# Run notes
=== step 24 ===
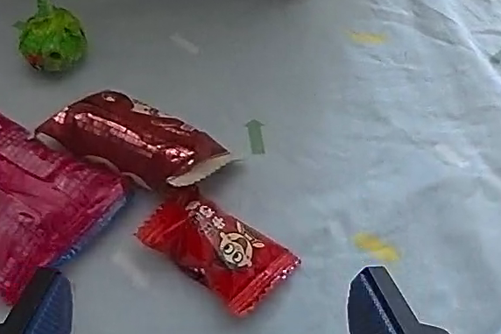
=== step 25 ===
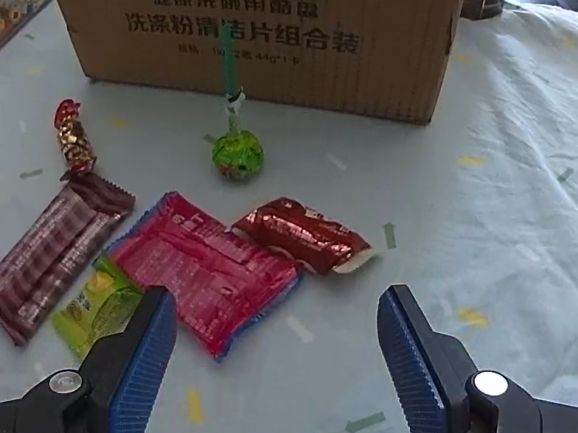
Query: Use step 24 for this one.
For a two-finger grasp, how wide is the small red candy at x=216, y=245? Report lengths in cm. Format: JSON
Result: {"result_cm": 2.2}
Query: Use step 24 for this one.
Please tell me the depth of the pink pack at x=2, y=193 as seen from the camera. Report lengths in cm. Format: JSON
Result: {"result_cm": 15.7}
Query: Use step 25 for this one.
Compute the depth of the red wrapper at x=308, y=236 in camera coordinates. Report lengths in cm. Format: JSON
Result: {"result_cm": 18.9}
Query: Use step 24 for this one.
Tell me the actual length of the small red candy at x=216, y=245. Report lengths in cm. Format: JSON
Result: {"result_cm": 4.1}
